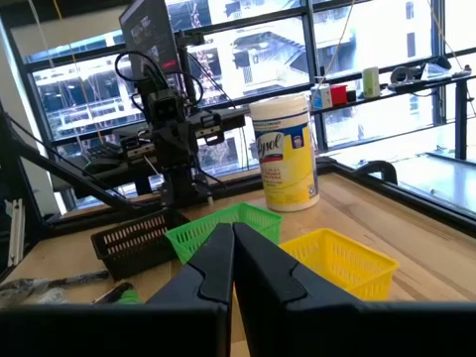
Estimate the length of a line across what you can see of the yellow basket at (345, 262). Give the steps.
Real size ≈ 11.3 cm
Edge pixels: (296, 238), (389, 285)
Apparent size = √((389 − 296)² + (285 − 238)²) = 104 px
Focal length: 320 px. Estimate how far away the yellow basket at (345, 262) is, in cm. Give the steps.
Depth = focal length × real size ÷ apparent size = 320 × 11.3 ÷ 104 = 34.8 cm
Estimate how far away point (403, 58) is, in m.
3.537
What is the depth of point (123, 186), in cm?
108.0
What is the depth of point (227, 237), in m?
0.091
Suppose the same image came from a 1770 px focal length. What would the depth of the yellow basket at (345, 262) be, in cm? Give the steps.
Depth = focal length × real size ÷ apparent size = 1770 × 11.3 ÷ 104 = 192.3 cm
